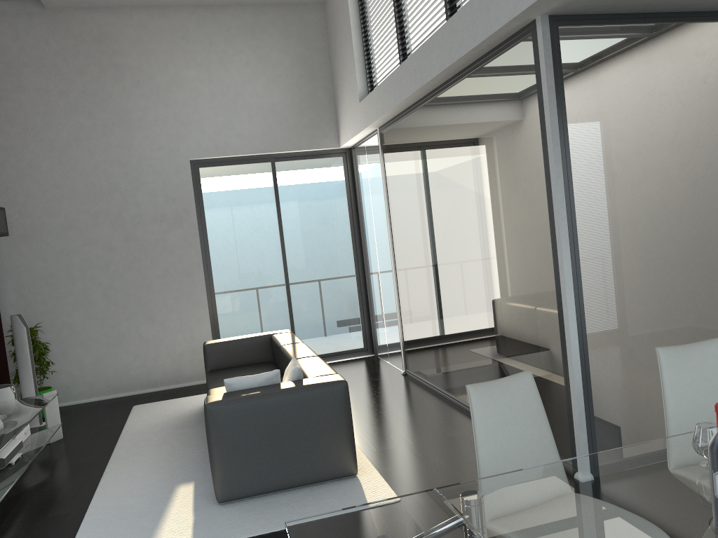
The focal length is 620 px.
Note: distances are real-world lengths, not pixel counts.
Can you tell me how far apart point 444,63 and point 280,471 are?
302 centimetres

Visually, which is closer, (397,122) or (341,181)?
(397,122)

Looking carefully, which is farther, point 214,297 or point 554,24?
point 214,297

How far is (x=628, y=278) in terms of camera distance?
3.69 m

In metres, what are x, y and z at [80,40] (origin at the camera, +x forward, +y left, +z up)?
(7.09, 3.18, 2.60)

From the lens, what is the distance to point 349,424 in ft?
13.3

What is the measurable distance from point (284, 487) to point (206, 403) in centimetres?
74

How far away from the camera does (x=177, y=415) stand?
613 cm

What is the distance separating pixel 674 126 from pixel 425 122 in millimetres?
2133

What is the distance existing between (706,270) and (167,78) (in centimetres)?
606

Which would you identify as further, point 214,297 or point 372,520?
point 214,297

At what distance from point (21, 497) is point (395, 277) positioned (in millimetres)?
3958

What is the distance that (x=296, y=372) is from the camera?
13.7ft

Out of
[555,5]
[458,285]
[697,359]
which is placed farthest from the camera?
[458,285]

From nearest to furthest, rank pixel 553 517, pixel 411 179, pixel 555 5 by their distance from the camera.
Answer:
pixel 553 517 → pixel 555 5 → pixel 411 179

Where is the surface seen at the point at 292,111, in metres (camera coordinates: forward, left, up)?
(7.71, 0.83, 1.96)

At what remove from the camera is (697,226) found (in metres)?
3.80

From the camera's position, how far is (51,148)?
7.05 meters

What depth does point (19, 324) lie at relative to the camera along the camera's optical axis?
6189mm

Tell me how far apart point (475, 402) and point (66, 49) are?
672 cm

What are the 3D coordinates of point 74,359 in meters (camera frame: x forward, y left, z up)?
(7.17, 3.28, -1.05)

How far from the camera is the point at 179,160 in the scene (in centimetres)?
740

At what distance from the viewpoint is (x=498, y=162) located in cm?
420
